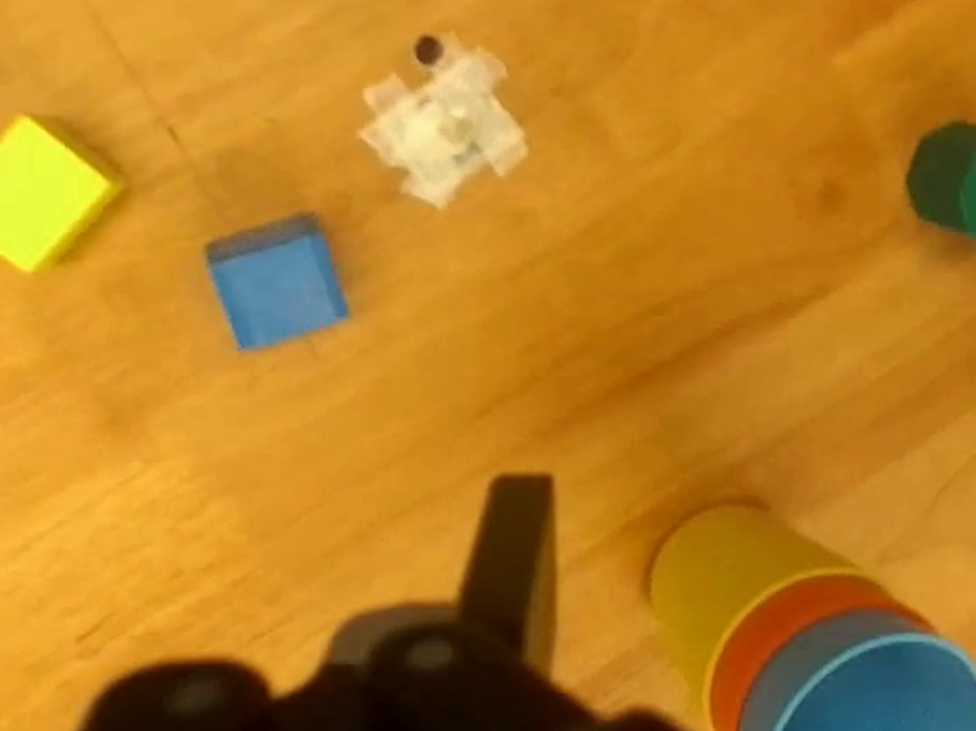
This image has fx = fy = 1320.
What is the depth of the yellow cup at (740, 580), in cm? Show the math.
Real size ≈ 6.0 cm
Opposite edges: (667, 653), (792, 531)
Apparent size = √((792 − 667)² + (653 − 531)²) = 175 px
Depth = focal length × real size ÷ apparent size = 1320 × 6.0 ÷ 175 = 45.3 cm
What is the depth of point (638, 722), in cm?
9.7
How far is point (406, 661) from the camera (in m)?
0.113
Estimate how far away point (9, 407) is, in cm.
40.1
